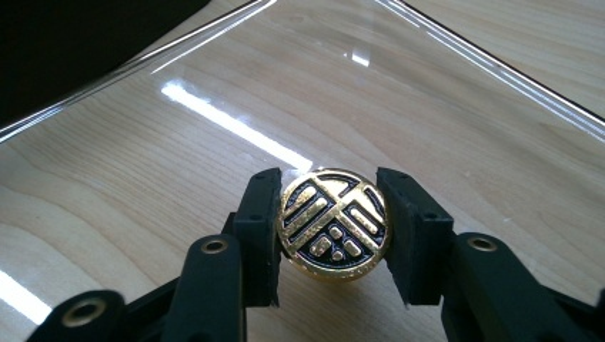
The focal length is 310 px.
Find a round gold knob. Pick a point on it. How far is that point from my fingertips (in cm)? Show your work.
Where the fingertips would meet: at (326, 189), depth ~ 11.2 cm
Round gold knob: at (333, 224), depth ~ 8.3 cm
Ahead = object depth - fingertip depth = 8.3 - 11.2 = -2.9 cm
Right of the fingertips ~ -0.1 cm
Down from the fingertips ~ 0.8 cm
Distance = sqrt(ahead**2 + right**2 + down**2) = sqrt((-2.9)**2 + (-0.1)**2 + 0.8**2) = 3.0 cm
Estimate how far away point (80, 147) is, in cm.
15.0
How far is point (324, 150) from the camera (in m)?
0.153
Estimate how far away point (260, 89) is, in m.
0.173
